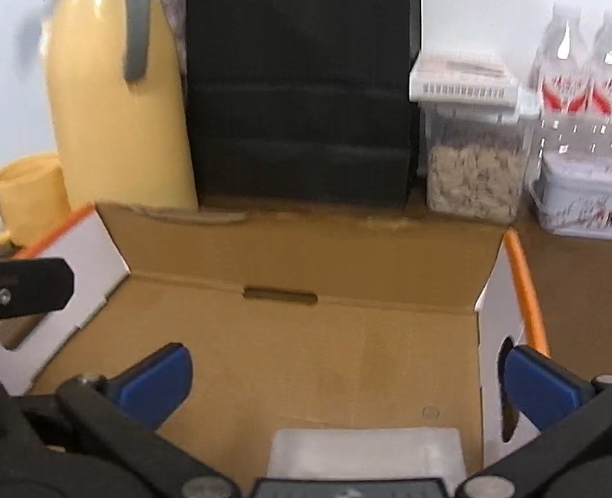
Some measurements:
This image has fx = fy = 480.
What's the distance from my viewpoint to point (563, 145)? Around 0.469 m
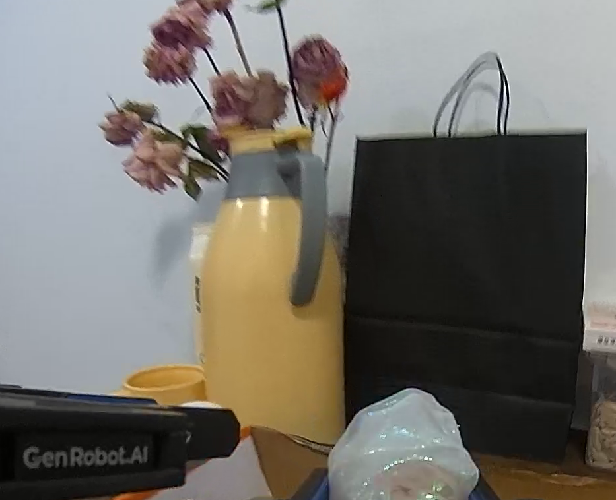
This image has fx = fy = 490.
What's the distance from my viewpoint to point (41, 337)? Around 1.146 m
